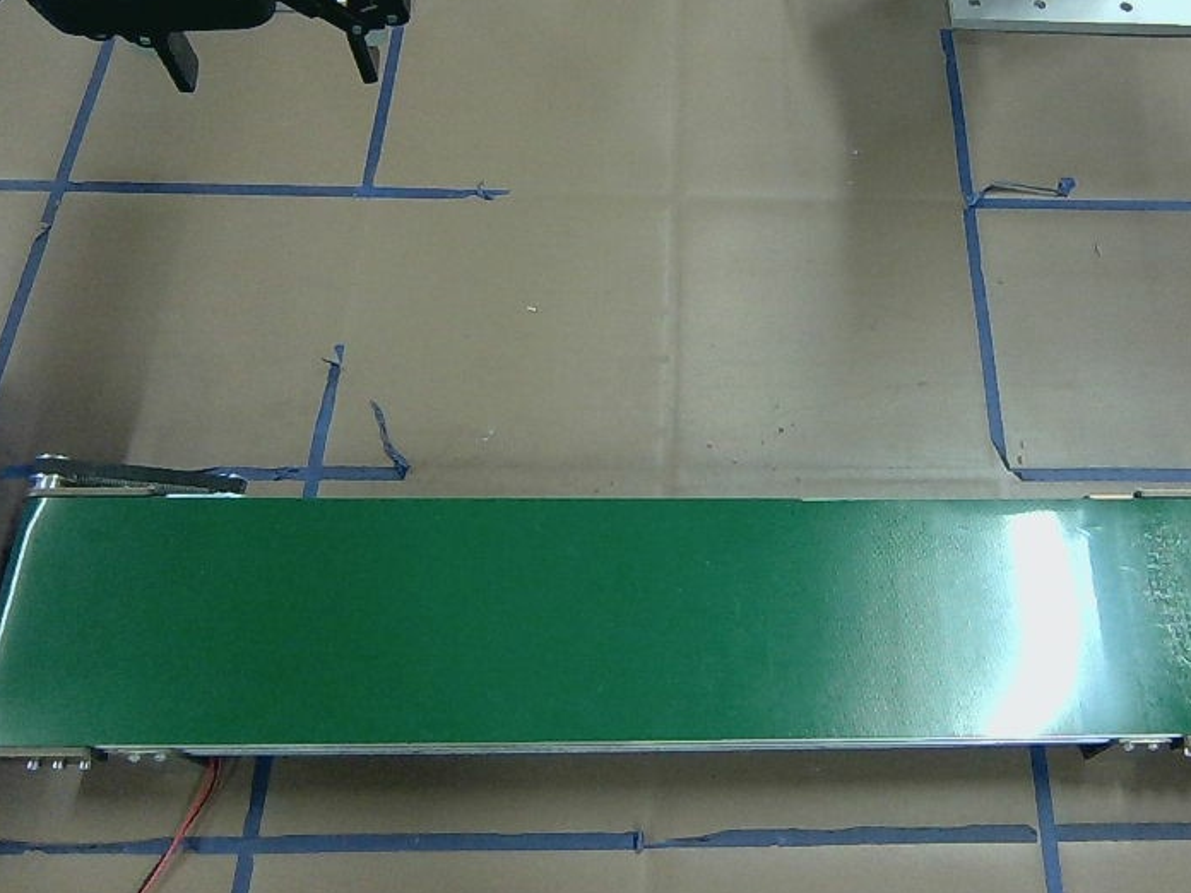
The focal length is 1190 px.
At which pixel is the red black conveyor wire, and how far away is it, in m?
(211, 768), 0.733 m
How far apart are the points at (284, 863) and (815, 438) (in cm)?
43.1
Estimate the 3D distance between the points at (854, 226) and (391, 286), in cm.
36.7
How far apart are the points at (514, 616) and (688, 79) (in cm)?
49.5
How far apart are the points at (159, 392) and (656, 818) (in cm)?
46.9
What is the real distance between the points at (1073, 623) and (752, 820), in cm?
23.5
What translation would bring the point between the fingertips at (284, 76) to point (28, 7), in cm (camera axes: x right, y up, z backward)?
-2.6, -0.7, 17.4
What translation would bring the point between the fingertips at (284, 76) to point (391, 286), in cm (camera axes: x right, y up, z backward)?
-3.8, -10.8, -29.6
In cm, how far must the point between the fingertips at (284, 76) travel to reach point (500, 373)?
32.2
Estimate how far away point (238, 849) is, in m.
0.72
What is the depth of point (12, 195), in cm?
94.5
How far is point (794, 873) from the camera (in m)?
0.73
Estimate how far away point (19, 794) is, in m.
0.73
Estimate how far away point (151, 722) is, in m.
0.69
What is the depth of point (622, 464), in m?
0.85
